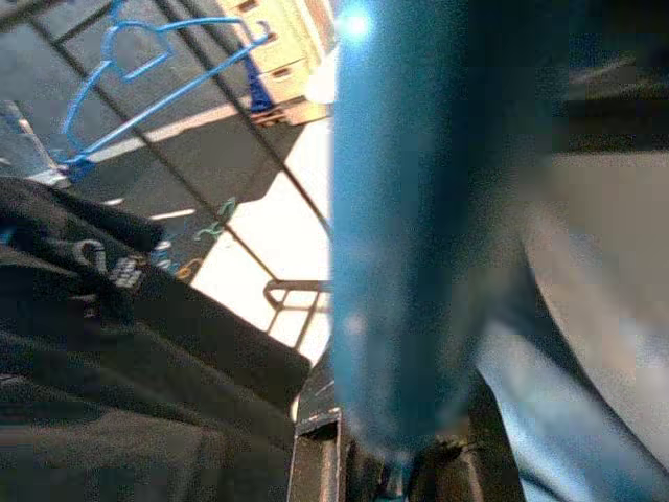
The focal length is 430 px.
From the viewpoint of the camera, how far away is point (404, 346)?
0.066 metres

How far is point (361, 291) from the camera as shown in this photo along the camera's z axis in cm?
6.5

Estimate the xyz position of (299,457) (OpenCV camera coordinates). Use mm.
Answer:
(-6, 35, 71)

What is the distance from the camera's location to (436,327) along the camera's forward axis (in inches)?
2.56

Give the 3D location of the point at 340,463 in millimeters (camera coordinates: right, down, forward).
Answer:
(1, 35, 68)

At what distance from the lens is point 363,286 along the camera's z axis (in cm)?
6.5

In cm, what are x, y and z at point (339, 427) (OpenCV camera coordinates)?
(0.1, 2.9, 7.0)

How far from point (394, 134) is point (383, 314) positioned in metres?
0.027

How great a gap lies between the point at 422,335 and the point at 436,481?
24 millimetres

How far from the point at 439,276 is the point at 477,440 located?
0.028 meters

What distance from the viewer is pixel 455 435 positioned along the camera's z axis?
0.224 feet

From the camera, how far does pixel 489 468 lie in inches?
2.50

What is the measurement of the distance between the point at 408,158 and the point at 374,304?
23 mm

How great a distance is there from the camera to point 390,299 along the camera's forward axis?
6.4cm

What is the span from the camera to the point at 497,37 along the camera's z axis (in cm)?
5.1

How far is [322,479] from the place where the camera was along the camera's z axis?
6.9cm

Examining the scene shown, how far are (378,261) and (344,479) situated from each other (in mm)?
36
